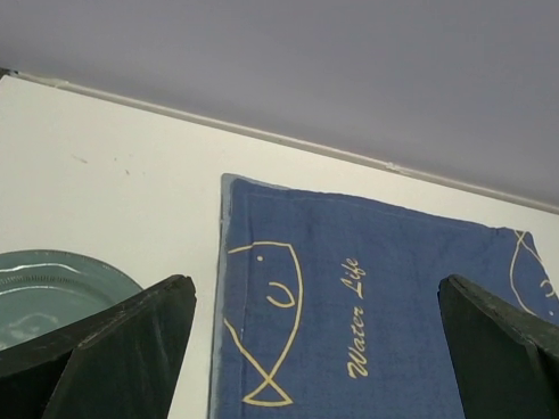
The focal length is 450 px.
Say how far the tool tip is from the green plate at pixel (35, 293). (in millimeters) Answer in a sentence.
The Euclidean distance from the gripper fingertips to the green plate at pixel (35, 293) is 379 mm.
